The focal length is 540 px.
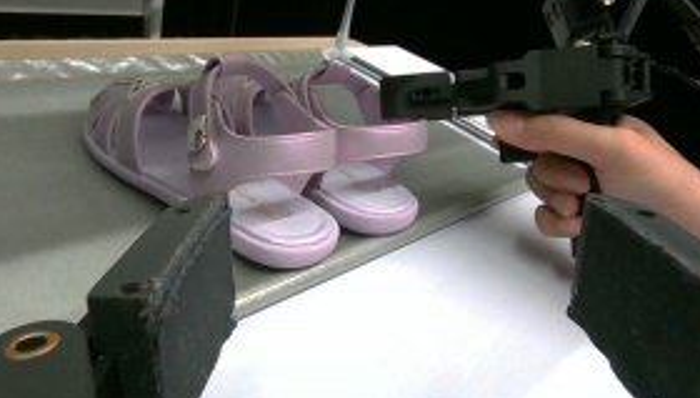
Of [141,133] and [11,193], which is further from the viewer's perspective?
[141,133]

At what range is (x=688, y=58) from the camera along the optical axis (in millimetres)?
1104

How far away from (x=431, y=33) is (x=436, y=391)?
135.1 cm

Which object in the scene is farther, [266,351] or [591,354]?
[591,354]

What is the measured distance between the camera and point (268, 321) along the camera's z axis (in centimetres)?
23.1

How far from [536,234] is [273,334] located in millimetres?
201

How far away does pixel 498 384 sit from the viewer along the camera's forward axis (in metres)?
0.233

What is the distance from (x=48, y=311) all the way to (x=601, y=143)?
260 mm

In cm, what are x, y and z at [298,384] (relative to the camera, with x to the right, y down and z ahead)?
(-1.9, 7.0, 20.8)

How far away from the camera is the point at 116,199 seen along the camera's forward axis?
27.1 centimetres

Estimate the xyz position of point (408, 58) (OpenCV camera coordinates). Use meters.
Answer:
(0.067, -0.160, 0.617)

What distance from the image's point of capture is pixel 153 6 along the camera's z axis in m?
1.845

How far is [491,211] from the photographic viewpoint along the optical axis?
1.189ft

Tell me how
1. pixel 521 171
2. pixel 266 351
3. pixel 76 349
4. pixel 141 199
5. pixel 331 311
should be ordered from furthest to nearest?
pixel 521 171
pixel 141 199
pixel 331 311
pixel 266 351
pixel 76 349

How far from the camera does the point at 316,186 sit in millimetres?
294

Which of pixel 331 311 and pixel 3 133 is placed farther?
pixel 3 133

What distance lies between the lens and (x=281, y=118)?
0.278 metres

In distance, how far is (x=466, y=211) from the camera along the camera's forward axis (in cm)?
34.8

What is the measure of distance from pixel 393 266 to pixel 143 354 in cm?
21.9

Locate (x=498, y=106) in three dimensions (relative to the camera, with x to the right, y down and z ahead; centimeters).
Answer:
(7.8, -4.9, 28.4)

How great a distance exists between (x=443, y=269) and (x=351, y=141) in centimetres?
8.8

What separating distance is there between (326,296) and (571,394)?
0.383 feet

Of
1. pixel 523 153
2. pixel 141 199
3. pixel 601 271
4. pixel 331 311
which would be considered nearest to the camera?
pixel 601 271
